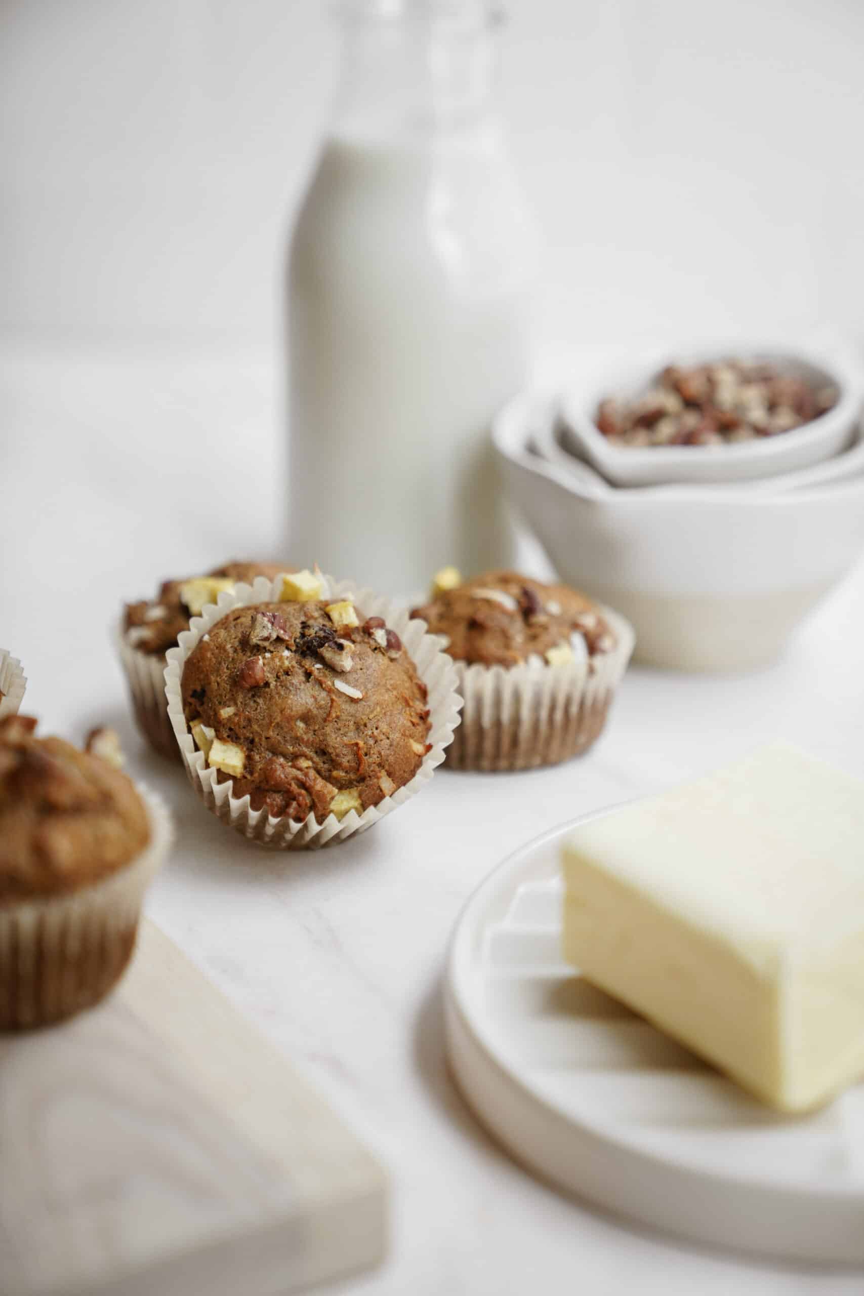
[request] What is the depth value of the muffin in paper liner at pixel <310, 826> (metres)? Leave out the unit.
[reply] 0.515
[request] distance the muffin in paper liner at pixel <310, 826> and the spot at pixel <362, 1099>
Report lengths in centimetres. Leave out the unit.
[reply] 8.2
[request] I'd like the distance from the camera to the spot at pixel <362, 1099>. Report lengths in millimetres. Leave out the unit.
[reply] 453
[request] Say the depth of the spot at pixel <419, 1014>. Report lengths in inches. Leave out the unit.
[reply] 18.8
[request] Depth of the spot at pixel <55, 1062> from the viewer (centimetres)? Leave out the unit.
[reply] 43.6
